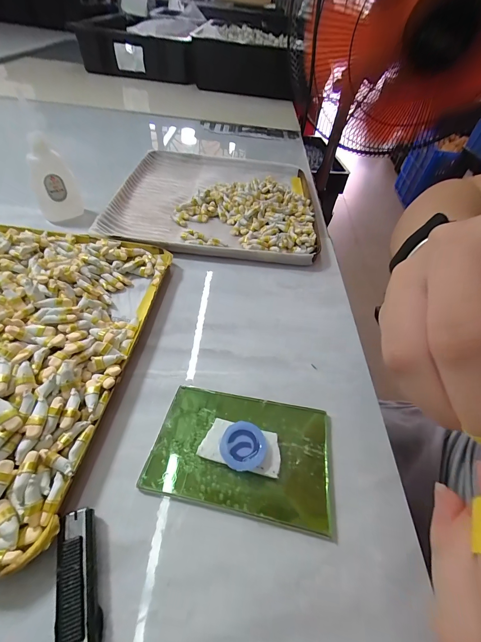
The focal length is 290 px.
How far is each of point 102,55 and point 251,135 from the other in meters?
0.480

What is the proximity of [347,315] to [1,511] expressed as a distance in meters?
0.262

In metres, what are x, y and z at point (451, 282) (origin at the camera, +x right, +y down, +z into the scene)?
(0.071, -0.013, 0.097)

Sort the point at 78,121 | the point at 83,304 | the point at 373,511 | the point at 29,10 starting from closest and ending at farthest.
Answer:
the point at 373,511 → the point at 83,304 → the point at 78,121 → the point at 29,10

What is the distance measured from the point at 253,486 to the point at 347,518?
0.054 meters

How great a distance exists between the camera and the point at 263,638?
0.126 meters

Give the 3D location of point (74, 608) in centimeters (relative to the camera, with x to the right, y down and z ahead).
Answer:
(-6.9, 11.9, 12.0)

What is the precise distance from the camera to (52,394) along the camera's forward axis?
169 mm

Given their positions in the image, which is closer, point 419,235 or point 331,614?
point 331,614

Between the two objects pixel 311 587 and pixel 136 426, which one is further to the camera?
pixel 136 426

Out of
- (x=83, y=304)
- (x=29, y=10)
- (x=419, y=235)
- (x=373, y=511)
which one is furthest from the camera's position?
(x=29, y=10)

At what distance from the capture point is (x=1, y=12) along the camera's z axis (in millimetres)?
1035

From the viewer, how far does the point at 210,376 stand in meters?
0.210

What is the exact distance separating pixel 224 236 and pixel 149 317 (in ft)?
0.451

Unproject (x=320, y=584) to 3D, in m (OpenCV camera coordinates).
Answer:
(0.039, 0.128, 0.141)

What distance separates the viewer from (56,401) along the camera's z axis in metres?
0.164

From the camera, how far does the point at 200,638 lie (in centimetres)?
12.5

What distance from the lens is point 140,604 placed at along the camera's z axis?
13.0 cm

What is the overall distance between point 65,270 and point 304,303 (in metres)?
0.207

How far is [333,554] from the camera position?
0.149 meters

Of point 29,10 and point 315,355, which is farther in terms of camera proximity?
point 29,10

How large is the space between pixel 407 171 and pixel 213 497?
2.084 m

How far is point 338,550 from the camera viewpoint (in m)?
0.150
